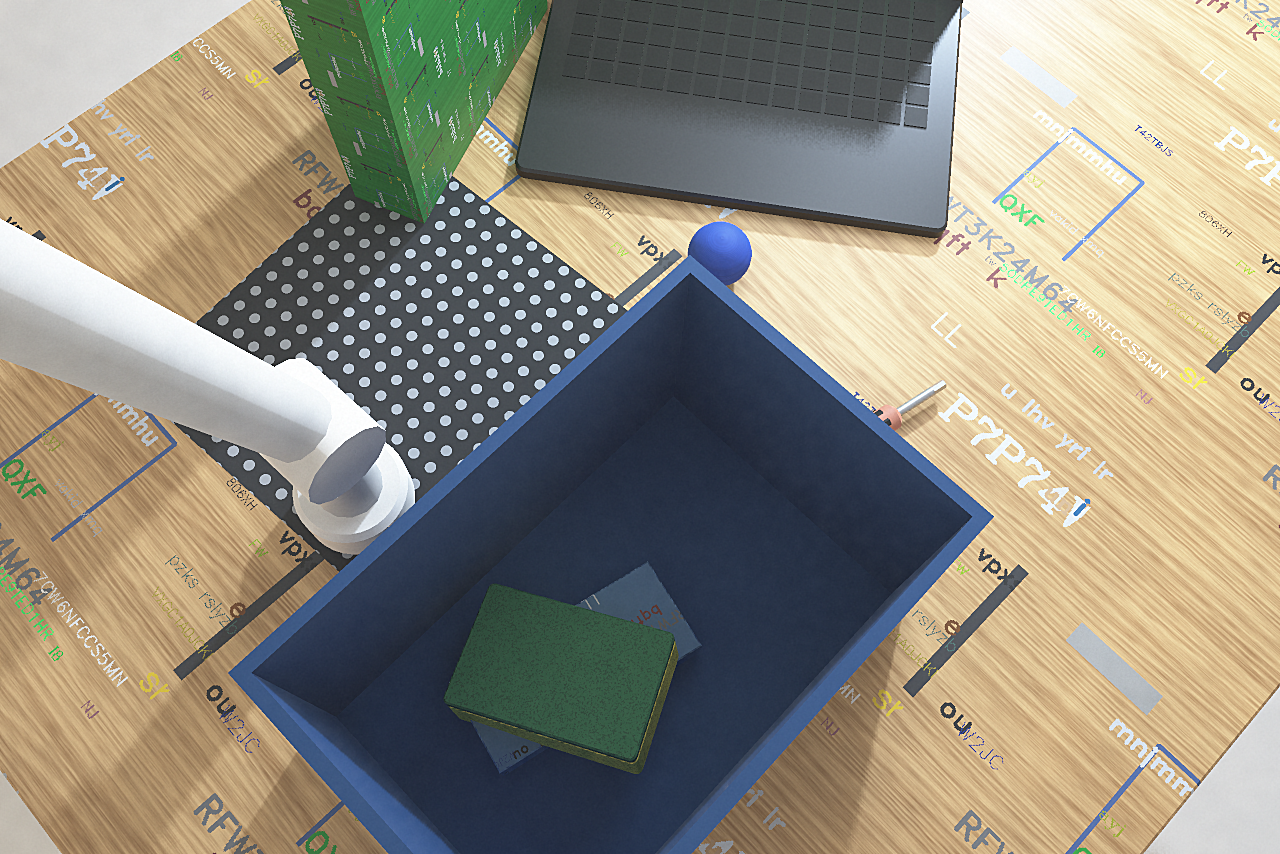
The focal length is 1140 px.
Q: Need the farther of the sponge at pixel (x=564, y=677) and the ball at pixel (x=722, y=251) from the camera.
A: the ball
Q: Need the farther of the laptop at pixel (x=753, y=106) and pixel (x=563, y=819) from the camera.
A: the laptop at pixel (x=753, y=106)
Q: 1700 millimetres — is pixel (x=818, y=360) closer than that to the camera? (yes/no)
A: yes
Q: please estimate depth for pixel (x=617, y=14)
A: 837 millimetres
